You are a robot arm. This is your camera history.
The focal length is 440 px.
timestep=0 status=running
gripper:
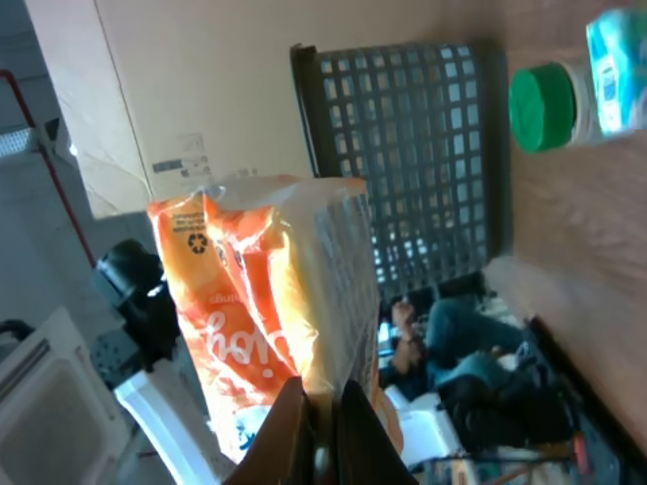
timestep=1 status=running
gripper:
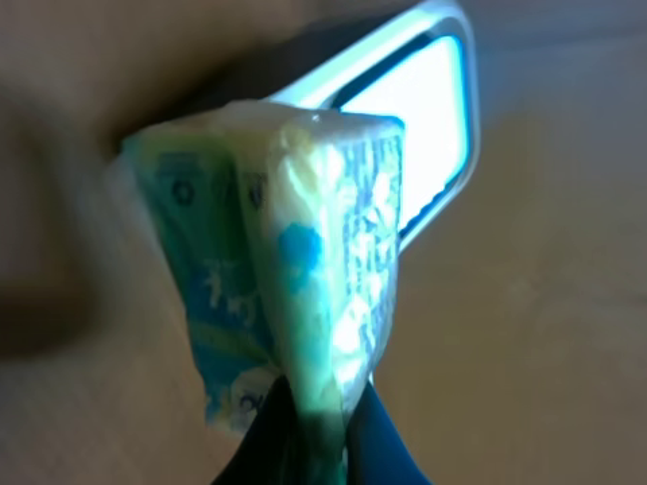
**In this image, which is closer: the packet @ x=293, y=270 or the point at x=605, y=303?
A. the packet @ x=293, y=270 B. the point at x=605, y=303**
A

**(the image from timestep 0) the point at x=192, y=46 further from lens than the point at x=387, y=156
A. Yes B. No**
A

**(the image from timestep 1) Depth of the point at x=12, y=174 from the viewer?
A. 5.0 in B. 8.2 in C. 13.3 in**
A

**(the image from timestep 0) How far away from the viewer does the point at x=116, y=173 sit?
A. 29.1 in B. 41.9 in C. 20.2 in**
B

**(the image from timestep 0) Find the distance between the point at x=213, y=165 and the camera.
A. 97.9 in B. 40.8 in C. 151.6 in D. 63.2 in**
B

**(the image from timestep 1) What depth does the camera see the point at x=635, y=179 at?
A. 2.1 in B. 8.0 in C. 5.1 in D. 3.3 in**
B

